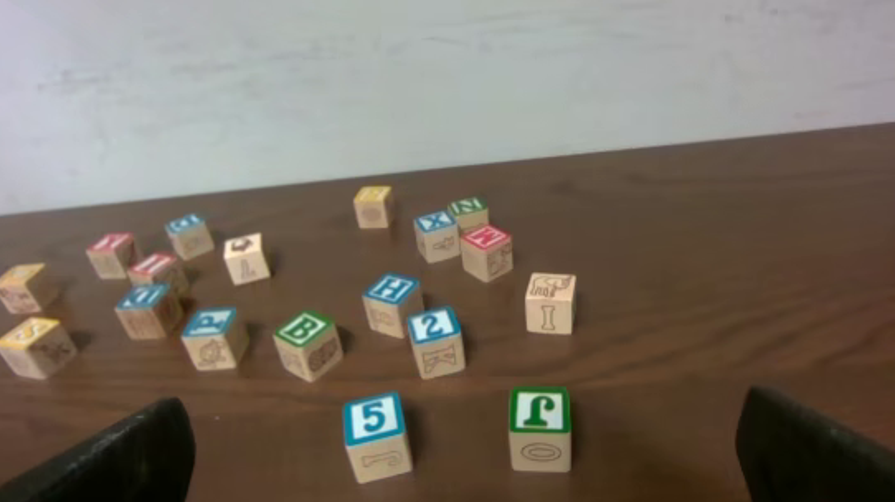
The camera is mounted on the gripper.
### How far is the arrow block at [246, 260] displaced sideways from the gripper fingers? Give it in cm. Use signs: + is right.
-17.5

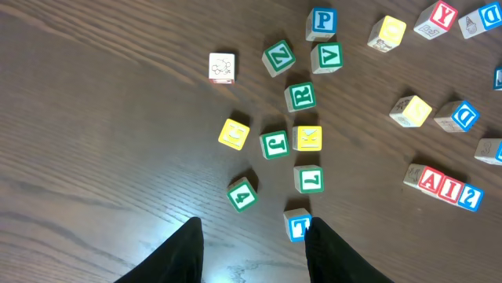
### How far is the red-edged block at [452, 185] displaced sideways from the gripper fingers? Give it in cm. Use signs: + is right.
25.9

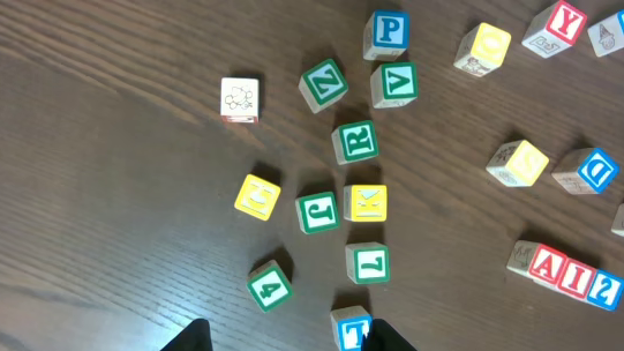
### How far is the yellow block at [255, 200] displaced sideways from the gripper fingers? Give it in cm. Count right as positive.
-2.4

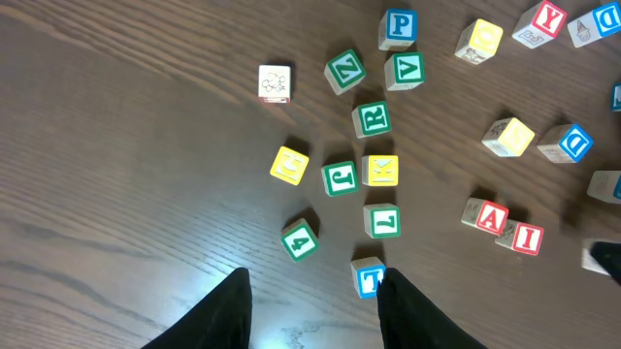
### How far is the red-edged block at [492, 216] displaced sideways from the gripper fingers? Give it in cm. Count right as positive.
18.5

